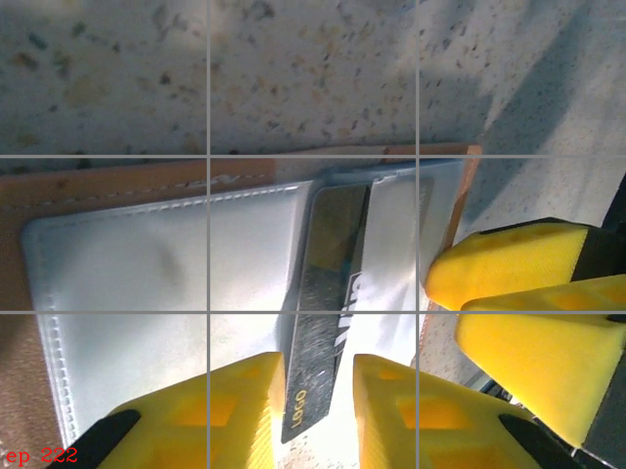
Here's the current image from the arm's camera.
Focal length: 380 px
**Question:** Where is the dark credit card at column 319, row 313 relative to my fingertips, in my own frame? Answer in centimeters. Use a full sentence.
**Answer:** Seen from the gripper's frame, the fingertips reach the dark credit card at column 319, row 313 by moving 0.0 centimetres right, 0.1 centimetres up and 2.2 centimetres forward.

